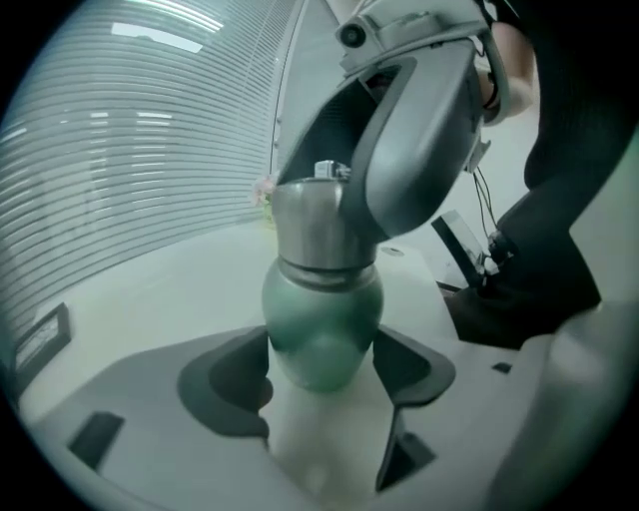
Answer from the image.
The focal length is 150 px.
The travel cup at (321, 314) appears at a camera distance of 0.053 metres.
The camera's distance to point (201, 155) is greater than its distance to point (329, 317) by 0.250 metres.
A string stretched from the travel cup at (321, 314) to point (201, 155) would measure 0.509 metres.
